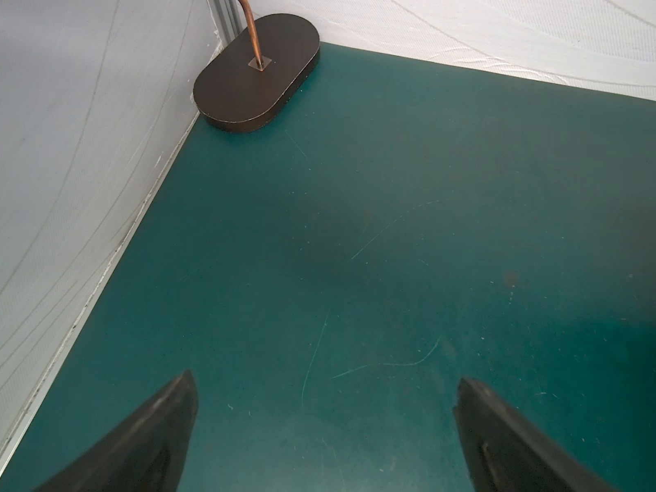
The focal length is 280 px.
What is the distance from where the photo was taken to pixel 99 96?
28.6 centimetres

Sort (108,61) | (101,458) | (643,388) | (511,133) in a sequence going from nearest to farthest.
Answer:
(101,458), (643,388), (108,61), (511,133)

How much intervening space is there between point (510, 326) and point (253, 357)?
0.815ft

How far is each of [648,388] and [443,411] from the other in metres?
0.184

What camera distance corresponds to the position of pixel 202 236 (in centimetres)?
31.1

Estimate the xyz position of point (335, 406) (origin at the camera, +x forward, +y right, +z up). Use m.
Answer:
(0.245, 0.006, -0.132)

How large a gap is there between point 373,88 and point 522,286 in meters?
0.305

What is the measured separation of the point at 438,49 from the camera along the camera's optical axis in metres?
0.403

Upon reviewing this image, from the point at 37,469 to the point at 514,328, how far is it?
43.9cm

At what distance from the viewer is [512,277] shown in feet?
0.935

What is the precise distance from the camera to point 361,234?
307mm

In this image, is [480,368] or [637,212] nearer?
[480,368]

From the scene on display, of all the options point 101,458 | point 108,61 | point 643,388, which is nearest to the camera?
point 101,458

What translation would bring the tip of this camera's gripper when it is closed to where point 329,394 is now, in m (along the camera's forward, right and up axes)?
(0.153, 0.001, -0.076)

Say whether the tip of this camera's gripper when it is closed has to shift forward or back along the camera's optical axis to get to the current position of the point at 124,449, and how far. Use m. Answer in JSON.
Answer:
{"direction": "back", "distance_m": 0.030}

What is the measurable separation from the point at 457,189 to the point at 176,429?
33.4cm

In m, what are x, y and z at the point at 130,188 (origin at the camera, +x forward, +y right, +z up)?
(0.337, -0.242, 0.066)

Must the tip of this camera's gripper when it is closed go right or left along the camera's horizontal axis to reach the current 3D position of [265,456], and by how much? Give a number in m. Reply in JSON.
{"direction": "left", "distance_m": 0.053}

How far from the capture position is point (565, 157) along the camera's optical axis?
340 mm

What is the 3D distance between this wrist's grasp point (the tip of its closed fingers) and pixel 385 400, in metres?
0.177

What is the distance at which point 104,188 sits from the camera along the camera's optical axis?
0.307 m

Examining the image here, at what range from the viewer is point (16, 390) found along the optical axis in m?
0.254

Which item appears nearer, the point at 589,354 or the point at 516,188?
the point at 589,354

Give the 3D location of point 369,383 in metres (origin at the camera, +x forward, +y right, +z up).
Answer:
(0.252, 0.037, -0.117)

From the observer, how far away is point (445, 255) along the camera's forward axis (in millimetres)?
295

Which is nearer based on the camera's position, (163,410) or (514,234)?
(163,410)

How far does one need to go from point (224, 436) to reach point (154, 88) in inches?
15.01
